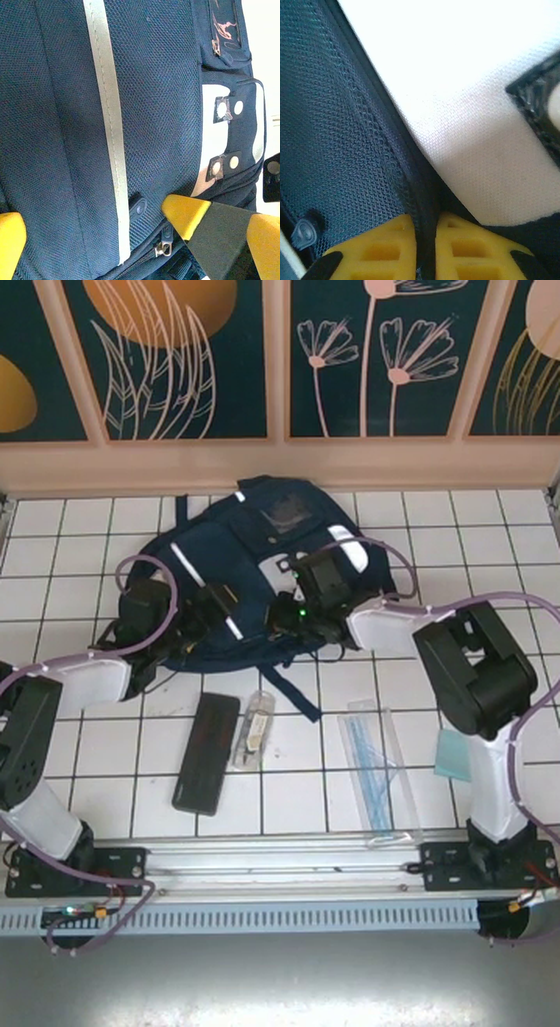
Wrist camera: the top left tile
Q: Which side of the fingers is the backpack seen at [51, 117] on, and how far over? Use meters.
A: 0.038 meters to the left
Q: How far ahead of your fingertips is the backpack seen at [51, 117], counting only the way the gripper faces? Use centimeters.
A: about 2.9 centimeters
